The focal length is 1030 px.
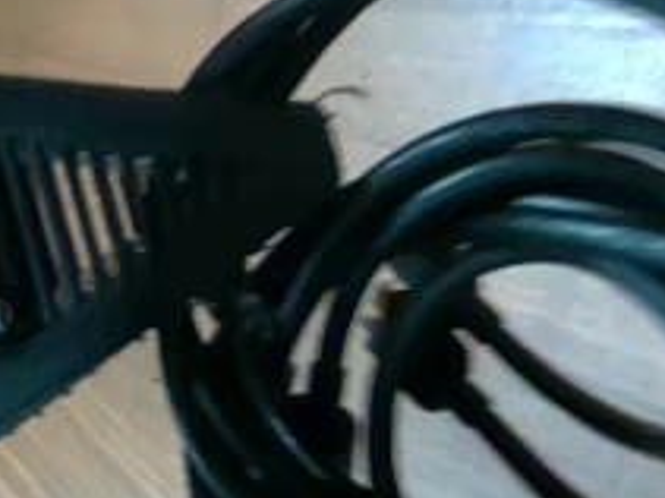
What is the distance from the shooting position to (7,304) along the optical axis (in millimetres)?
158

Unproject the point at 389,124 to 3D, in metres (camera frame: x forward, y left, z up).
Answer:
(0.399, -0.019, 0.047)

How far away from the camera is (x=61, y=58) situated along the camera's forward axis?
0.59m

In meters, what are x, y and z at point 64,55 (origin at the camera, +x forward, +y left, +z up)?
(0.589, 0.159, 0.116)

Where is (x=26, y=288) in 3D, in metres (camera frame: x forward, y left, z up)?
(0.160, 0.049, -0.006)

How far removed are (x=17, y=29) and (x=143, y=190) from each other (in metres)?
0.52

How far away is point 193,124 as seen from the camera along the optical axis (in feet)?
0.55

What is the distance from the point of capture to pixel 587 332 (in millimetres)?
336

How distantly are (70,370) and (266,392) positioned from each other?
36 mm

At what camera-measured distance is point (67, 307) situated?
6.38 inches

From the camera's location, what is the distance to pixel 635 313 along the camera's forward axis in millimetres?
325

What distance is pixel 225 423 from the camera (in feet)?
0.59

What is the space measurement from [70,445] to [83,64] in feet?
0.71

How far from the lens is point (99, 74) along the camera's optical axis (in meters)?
0.56

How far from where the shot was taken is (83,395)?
551 millimetres
